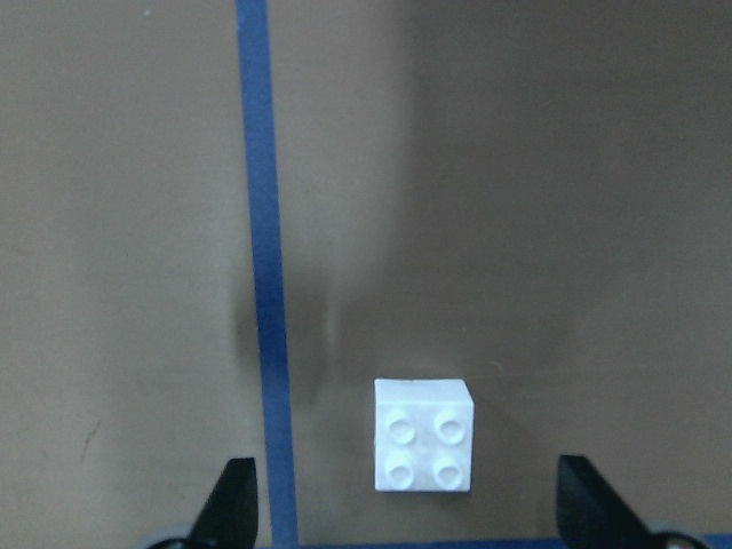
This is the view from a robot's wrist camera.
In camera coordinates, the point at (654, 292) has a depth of 17.9cm.
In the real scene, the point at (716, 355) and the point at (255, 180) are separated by 16.8cm, point to point.
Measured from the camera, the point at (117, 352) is 18.3cm away.
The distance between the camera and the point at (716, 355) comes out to 18.3cm.
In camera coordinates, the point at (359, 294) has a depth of 17.9cm.
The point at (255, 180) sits 17.1cm from the camera.
